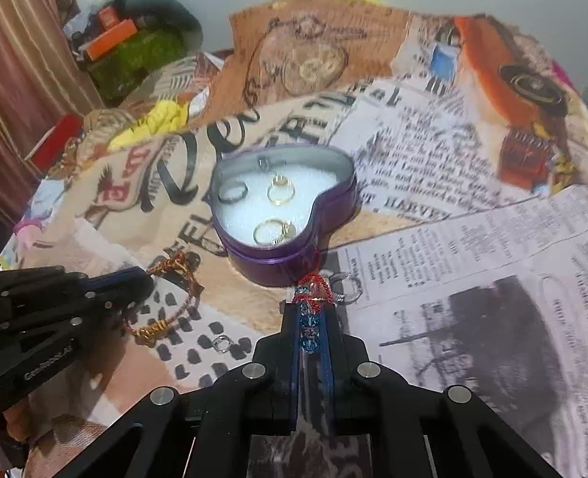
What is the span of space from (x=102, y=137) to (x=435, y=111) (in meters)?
0.909

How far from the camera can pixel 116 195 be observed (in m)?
0.286

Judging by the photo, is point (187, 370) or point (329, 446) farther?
point (187, 370)

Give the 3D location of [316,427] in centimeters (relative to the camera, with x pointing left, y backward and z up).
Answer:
(-1.0, -11.5, -8.7)

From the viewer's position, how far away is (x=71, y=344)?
110 millimetres

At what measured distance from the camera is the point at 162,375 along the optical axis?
0.138 metres

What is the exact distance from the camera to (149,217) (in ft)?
0.863

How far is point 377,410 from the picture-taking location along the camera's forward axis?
0.064m

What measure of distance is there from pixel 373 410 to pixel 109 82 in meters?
1.872

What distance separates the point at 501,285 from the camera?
0.142 meters

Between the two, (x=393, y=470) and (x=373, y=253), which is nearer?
(x=393, y=470)

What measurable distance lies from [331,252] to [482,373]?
11.7 cm

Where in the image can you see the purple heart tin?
(285, 255)

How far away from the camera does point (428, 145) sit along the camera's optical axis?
221 millimetres

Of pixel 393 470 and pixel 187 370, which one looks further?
pixel 187 370

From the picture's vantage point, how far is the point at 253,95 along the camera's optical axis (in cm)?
50.1

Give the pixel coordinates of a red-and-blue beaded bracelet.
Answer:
(311,303)

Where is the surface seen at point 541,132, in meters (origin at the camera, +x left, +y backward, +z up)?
(-0.385, -0.312, 0.169)

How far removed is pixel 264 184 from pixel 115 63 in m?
1.587
